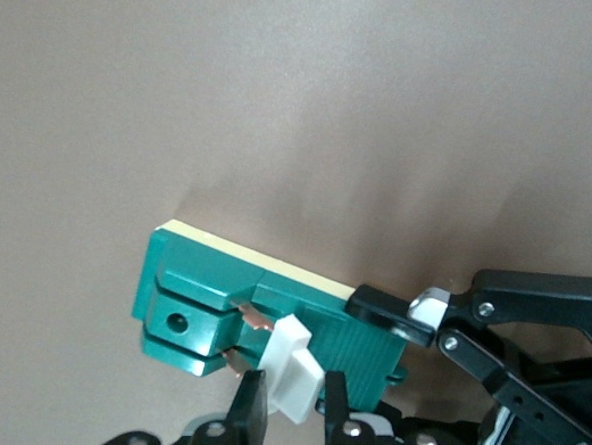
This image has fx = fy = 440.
Does the switch at [216, 291] sit beyond the 40 centimeters mark from the camera? Yes or no? Answer: No.
At what distance from the camera does the white handle at [293, 368] appear? Reply in plain English. Answer: Looking through the camera, the white handle at [293, 368] is about 16.0 centimeters away.
Tell me the distance from the camera to point [522, 176]. Reply in plain English. Answer: From the lens, point [522, 176] is about 18.0 centimeters away.
Tell me the distance from the viewpoint to point [377, 113]. Reply in plain English. Answer: The distance between the lens and point [377, 113] is 18.5 centimeters.
Taking depth into account, what's the distance between the switch at [216, 291] and the white handle at [293, 368]? Reply in plain English. Answer: Measured in 3D, the distance from the switch at [216, 291] to the white handle at [293, 368] is 4.0 centimeters.
Can you tell how far point [417, 38] is from the camera? Reply in plain English. Answer: The camera depth at point [417, 38] is 17.6 centimeters.
What's the z-distance of point [310, 295] from the camera? Reply in plain English. Answer: In this image, the depth of point [310, 295] is roughly 18.2 centimeters.
Between point [417, 38] and point [377, 113], how far is it? Reply in plain English. Answer: From point [377, 113] to point [417, 38] it is 3.3 centimeters.
